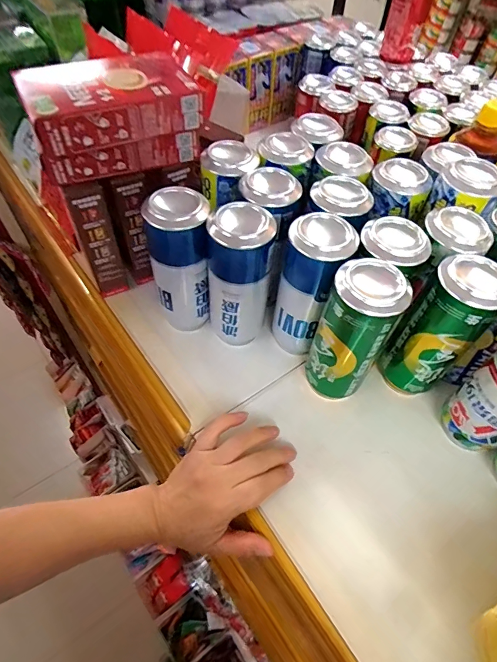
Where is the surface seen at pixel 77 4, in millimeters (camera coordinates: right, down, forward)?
(-283, -541, 653)

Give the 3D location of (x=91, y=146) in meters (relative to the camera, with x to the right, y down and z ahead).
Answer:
(-0.147, -0.173, 0.369)

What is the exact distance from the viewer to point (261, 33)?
74.2cm

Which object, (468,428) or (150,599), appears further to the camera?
(150,599)

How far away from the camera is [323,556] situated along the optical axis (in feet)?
1.16

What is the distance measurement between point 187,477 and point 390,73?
673mm

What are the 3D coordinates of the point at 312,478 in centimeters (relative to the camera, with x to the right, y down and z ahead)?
(6.4, 14.7, 39.2)

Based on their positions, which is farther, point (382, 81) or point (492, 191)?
point (382, 81)

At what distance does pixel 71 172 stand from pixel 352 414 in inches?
15.14

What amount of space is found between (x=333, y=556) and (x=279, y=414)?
0.464 ft

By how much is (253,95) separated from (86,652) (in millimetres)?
1754

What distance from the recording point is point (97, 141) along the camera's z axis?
0.36 m

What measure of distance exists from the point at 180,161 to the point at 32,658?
68.41 inches

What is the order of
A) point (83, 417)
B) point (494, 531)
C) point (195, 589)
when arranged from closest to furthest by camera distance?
1. point (494, 531)
2. point (195, 589)
3. point (83, 417)

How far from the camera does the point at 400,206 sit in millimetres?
425

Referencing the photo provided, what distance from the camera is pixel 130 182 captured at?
421 mm

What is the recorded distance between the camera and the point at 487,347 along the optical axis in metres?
0.40

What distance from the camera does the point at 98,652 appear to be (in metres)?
1.35

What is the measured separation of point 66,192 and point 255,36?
55.4 centimetres

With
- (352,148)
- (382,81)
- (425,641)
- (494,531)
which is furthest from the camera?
(382,81)

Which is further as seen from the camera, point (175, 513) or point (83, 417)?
point (83, 417)

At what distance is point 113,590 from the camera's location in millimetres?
1453

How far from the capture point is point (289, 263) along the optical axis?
0.38m
